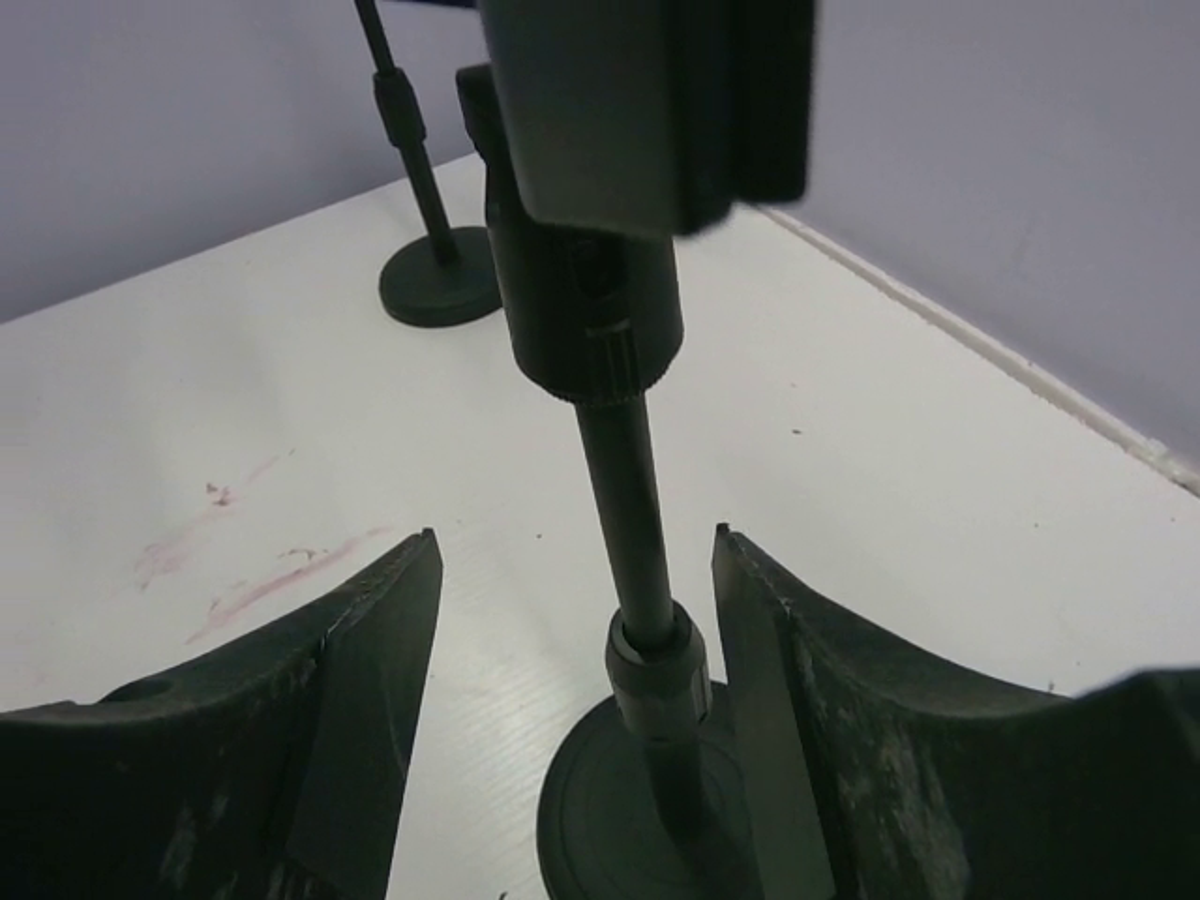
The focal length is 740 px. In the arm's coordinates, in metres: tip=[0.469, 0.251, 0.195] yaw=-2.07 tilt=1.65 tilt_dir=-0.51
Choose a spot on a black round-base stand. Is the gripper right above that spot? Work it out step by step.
Black round-base stand: pixel (606, 848)
Going straight down, the gripper lands at: (630, 823)
Error right in the image ≈ -0.010 m
Error up in the image ≈ -0.008 m
Image right, in the arm's axes = (cos(yaw), sin(yaw)) = (cos(-2.07), sin(-2.07)) = (-0.479, -0.878)
Image up, in the arm's axes = (-sin(yaw), cos(yaw)) = (0.878, -0.479)
Move = error right × image right + error up × image up = -0.010 × (-0.479, -0.878) + (-0.008) × (0.878, -0.479) = (-0.002, 0.013) m
Target = tip + move = (0.469, 0.251) + (-0.002, 0.013) = (0.467, 0.264) m
Length of the move = √((-0.002)² + 0.013²) = 0.013 m
Lined up (within 0.02 m)? 0.013 < 0.02, so yes
